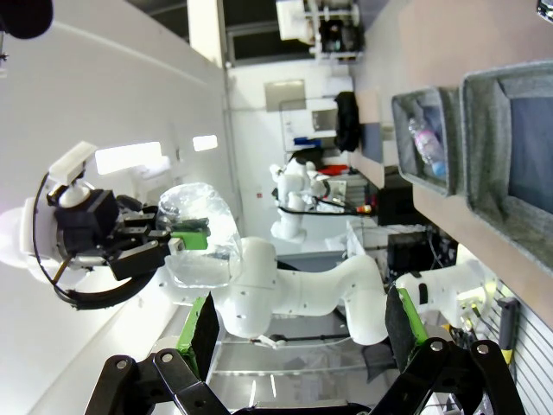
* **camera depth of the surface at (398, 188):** 1.790 m
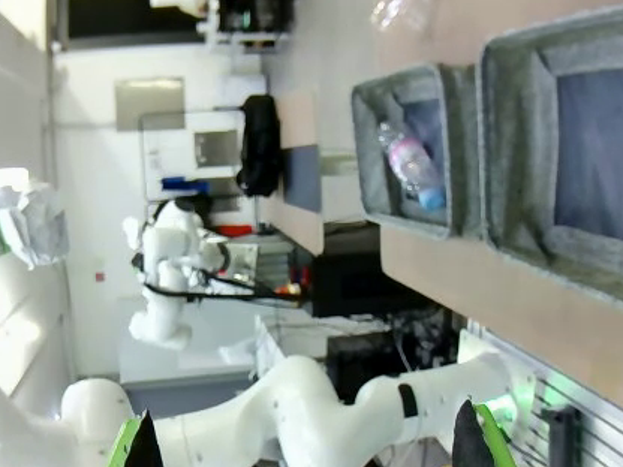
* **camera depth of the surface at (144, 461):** 0.124 m
